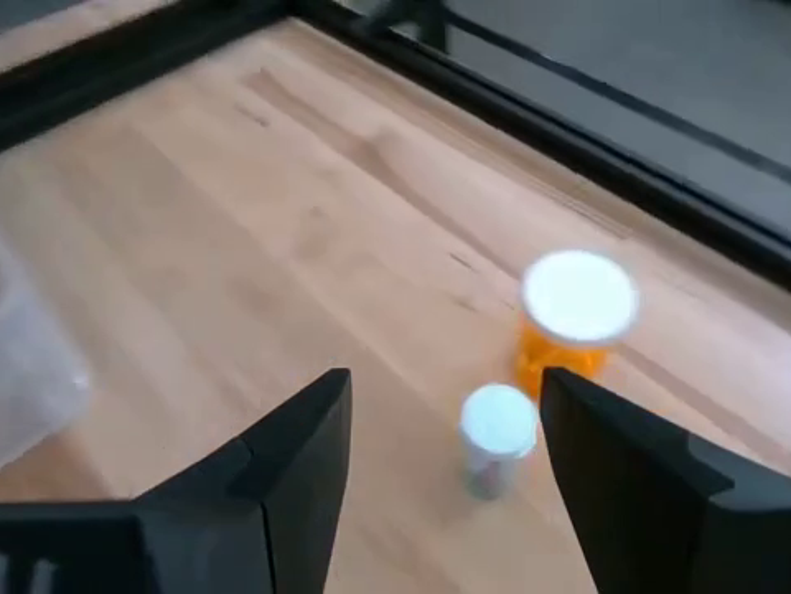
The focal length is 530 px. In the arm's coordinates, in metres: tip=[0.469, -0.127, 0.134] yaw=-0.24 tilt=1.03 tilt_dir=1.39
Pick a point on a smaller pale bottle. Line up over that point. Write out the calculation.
Smaller pale bottle: at (496, 433)
Spot straight below the gripper: (458, 551)
Error right in the picture ≈ 0.015 m
Error up in the picture ≈ 0.026 m
Picture right, in the arm's axes = (cos(yaw), sin(yaw)) = (cos(-0.24), sin(-0.24)) = (0.971, -0.238)
Picture up, in the arm's axes = (-sin(yaw), cos(yaw)) = (0.238, 0.971)
Move = error right * picture right + error up * picture up = 0.015 * (0.971, -0.238) + 0.026 * (0.238, 0.971) = (0.021, 0.022) m
Goal = tip + move = (0.469, -0.127) + (0.021, 0.022) = (0.490, -0.105) m
Distance to move = sqrt(0.021^2 + 0.022^2) = 0.030 m
Lined up to begin with (within 0.02 m)? 0.030 >= 0.02, so no
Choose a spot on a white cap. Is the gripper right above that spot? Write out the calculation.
White cap: at (577, 314)
Spot straight below the gripper: (458, 551)
Error right in the picture ≈ 0.050 m
Error up in the picture ≈ 0.071 m
Picture right, in the arm's axes = (cos(yaw), sin(yaw)) = (cos(-0.24), sin(-0.24)) = (0.971, -0.238)
Picture up, in the arm's axes = (-sin(yaw), cos(yaw)) = (0.238, 0.971)
Move = error right * picture right + error up * picture up = 0.050 * (0.971, -0.238) + 0.071 * (0.238, 0.971) = (0.065, 0.057) m
Goal = tip + move = (0.469, -0.127) + (0.065, 0.057) = (0.534, -0.070) m
Distance to move = sqrt(0.065^2 + 0.057^2) = 0.086 m
Lined up (within 0.02 m)? 0.086 >= 0.02, so no
